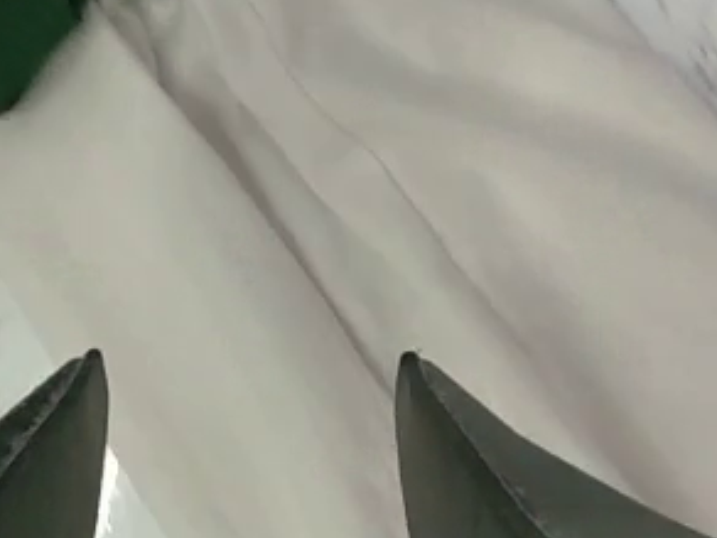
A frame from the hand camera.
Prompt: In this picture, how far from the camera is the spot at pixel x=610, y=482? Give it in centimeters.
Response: 32.0

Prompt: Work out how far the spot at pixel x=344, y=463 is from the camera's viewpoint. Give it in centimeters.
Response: 33.1

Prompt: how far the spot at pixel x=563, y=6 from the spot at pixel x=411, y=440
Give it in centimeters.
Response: 22.7

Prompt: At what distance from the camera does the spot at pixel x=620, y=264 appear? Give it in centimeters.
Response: 32.4

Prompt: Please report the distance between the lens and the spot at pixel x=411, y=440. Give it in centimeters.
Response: 14.0

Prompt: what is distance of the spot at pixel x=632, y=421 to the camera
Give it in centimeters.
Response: 32.3

